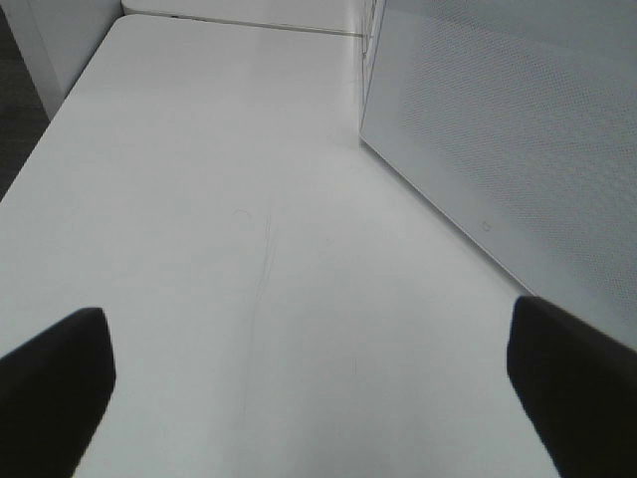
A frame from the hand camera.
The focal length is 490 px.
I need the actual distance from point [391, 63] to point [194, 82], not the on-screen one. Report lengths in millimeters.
Approximately 267mm
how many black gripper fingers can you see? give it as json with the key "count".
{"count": 2}
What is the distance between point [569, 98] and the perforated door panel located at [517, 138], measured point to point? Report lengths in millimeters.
Approximately 53mm
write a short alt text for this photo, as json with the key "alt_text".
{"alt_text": "an empty white surface with a grey dotted panel at the upper right"}
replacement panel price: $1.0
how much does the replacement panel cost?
$1.0
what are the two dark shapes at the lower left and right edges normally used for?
they look like gripper fingers, which are used for grabbing and holding things.
